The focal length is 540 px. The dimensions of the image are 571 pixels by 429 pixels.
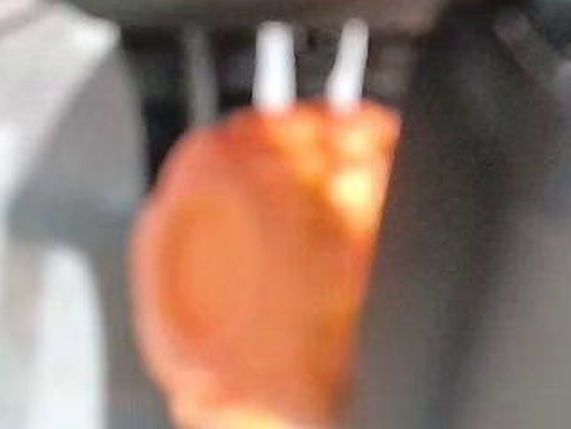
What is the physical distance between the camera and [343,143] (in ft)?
0.289

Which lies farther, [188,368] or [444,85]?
[188,368]

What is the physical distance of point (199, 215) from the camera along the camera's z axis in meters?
0.093

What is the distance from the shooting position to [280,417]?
0.086m

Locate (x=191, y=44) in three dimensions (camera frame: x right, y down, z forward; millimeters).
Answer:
(-20, -36, 112)

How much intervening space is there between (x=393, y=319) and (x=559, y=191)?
0.079 ft

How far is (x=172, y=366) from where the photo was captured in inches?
3.80

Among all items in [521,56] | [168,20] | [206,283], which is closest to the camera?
[521,56]

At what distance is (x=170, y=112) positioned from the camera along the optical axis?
0.397ft

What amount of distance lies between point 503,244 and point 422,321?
0.044 feet

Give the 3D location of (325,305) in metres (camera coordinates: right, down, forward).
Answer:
(0.006, 0.013, 0.080)

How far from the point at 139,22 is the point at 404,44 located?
0.051 m

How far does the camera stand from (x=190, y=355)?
94 mm

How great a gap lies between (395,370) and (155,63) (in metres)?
0.081

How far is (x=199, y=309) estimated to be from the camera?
0.093 metres

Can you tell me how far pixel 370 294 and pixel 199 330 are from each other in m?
0.040

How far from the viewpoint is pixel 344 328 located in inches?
3.08

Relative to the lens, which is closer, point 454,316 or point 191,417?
point 454,316

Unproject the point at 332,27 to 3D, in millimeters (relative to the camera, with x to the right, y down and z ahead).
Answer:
(6, -25, 71)

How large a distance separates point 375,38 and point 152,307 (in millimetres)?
64

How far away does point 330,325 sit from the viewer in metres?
0.080

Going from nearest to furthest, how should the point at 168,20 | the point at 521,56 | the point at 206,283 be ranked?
the point at 521,56
the point at 168,20
the point at 206,283

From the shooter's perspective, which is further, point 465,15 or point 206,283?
point 206,283
